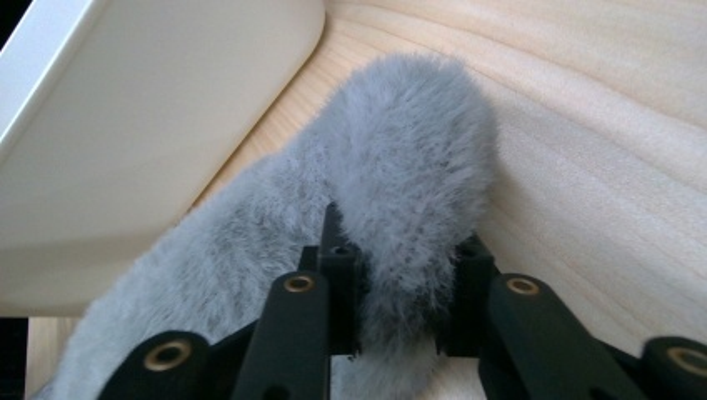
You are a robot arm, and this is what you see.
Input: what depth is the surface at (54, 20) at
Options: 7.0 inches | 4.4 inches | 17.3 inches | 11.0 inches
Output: 11.0 inches
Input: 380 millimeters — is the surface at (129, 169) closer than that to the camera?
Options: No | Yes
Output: Yes
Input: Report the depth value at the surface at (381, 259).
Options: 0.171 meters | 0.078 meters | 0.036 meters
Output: 0.078 meters
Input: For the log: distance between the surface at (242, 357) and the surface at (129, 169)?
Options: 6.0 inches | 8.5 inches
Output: 6.0 inches
